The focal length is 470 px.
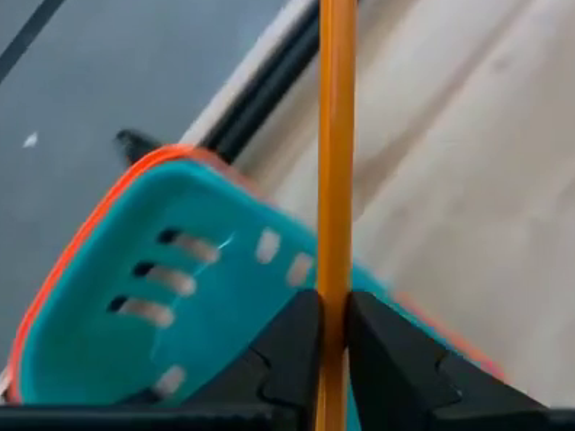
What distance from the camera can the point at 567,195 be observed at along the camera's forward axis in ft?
0.92

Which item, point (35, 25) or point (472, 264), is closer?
point (472, 264)

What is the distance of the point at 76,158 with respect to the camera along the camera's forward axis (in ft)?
4.68

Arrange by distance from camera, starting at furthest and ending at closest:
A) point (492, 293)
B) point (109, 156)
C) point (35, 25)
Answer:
point (35, 25) → point (109, 156) → point (492, 293)

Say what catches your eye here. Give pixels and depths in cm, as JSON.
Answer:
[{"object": "orange pencil", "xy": [337, 141], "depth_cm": 9.4}]

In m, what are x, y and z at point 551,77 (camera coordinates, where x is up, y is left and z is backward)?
(0.087, -0.166, -0.294)

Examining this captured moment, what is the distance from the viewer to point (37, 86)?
1.52 m

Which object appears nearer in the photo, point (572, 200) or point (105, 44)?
point (572, 200)

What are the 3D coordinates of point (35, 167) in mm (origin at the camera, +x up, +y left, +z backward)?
(147, 776, -1464)

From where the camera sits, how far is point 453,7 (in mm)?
319

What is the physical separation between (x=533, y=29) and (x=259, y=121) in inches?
7.50

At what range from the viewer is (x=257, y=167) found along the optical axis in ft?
1.11

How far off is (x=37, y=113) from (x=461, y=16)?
59.17 inches

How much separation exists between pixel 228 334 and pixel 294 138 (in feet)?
0.47

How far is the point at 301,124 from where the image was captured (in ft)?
1.10

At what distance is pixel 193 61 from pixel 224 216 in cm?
117.8

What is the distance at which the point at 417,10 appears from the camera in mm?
326

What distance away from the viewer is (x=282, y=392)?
2.38 inches
